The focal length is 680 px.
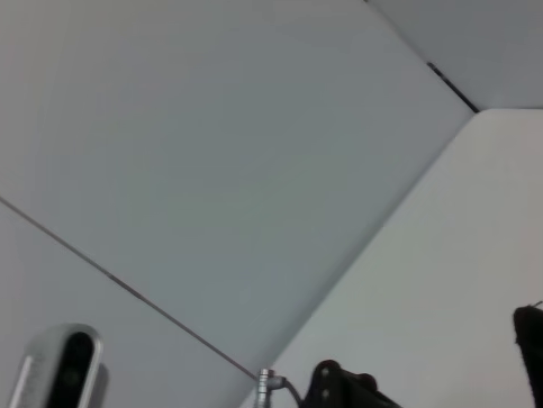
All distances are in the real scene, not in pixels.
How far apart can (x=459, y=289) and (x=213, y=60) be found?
0.340 meters

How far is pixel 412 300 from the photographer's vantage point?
65.9 centimetres

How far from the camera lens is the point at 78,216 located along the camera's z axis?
2.303ft

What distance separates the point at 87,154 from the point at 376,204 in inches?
13.34

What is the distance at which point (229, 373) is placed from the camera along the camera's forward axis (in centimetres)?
78.7

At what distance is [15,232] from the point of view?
68.4cm

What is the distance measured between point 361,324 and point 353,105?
25.0 centimetres

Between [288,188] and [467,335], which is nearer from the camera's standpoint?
[467,335]

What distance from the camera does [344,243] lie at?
31.79 inches

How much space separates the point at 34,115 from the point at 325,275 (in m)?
0.371

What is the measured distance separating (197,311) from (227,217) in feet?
0.368

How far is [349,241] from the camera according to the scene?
31.85 inches

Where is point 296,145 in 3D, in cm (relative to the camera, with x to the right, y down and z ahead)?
(2.8, -6.6, 76.8)

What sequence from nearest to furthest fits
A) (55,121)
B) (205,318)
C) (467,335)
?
(467,335) < (55,121) < (205,318)

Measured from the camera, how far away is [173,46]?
705mm

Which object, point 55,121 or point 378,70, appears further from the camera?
point 378,70

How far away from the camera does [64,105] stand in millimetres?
679

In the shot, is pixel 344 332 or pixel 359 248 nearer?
pixel 344 332

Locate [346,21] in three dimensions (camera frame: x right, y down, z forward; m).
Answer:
(0.083, -0.202, 0.761)

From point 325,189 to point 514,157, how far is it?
20.6cm

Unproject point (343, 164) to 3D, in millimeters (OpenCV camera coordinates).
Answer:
(83, -46, 791)

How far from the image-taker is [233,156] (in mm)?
746

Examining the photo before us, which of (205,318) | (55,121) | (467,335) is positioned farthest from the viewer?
(205,318)
